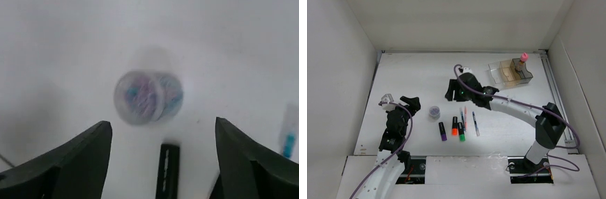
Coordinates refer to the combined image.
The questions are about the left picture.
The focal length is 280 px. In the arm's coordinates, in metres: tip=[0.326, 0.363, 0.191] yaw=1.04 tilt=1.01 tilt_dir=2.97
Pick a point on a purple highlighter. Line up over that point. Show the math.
Purple highlighter: at (167, 197)
Where the gripper would land: (241, 112)
Gap right in the image ≈ -0.085 m
Gap up in the image ≈ -0.098 m
Image right, in the arm's axes = (cos(yaw), sin(yaw)) = (cos(1.04), sin(1.04)) = (0.506, 0.862)
Image up, in the arm's axes = (-sin(yaw), cos(yaw)) = (-0.862, 0.506)
Move = gap right · image right + gap up · image up = -0.085 · (0.506, 0.862) + (-0.098) · (-0.862, 0.506) = (0.041, -0.123) m
Goal = tip + move = (0.326, 0.363) + (0.041, -0.123) = (0.367, 0.240) m
Length of the move = √(0.041² + (-0.123)²) = 0.130 m
Lined up to begin with (within 0.02 m)? 0.130 ≥ 0.02, so no
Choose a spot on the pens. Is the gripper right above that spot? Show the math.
Pens: at (290, 129)
Where the gripper would land: (241, 112)
Gap right in the image ≈ 0.045 m
Gap up in the image ≈ -0.016 m
Image right, in the arm's axes = (cos(yaw), sin(yaw)) = (cos(1.04), sin(1.04)) = (0.506, 0.862)
Image up, in the arm's axes = (-sin(yaw), cos(yaw)) = (-0.862, 0.506)
Move = gap right · image right + gap up · image up = 0.045 · (0.506, 0.862) + (-0.016) · (-0.862, 0.506) = (0.037, 0.031) m
Goal = tip + move = (0.326, 0.363) + (0.037, 0.031) = (0.363, 0.394) m
Length of the move = √(0.037² + 0.031²) = 0.048 m
Lined up (within 0.02 m)? 0.048 ≥ 0.02, so no
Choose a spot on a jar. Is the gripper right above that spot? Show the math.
Jar: at (148, 97)
Where the gripper would land: (241, 112)
Gap right in the image ≈ -0.082 m
Gap up in the image ≈ 0.017 m
Image right, in the arm's axes = (cos(yaw), sin(yaw)) = (cos(1.04), sin(1.04)) = (0.506, 0.862)
Image up, in the arm's axes = (-sin(yaw), cos(yaw)) = (-0.862, 0.506)
Move = gap right · image right + gap up · image up = -0.082 · (0.506, 0.862) + 0.017 · (-0.862, 0.506) = (-0.056, -0.062) m
Goal = tip + move = (0.326, 0.363) + (-0.056, -0.062) = (0.270, 0.301) m
Length of the move = √((-0.056)² + (-0.062)²) = 0.084 m
Lined up (within 0.02 m)? 0.084 ≥ 0.02, so no
